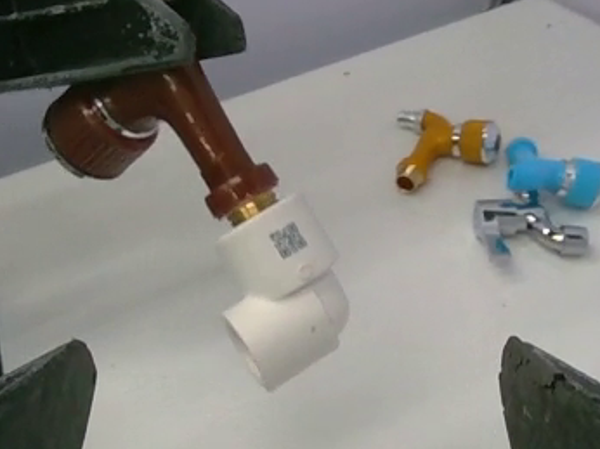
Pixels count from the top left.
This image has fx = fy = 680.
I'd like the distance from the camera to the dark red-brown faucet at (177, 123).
approx. 25 centimeters
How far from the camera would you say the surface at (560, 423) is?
approx. 11 centimeters
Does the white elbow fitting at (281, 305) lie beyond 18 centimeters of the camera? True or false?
true
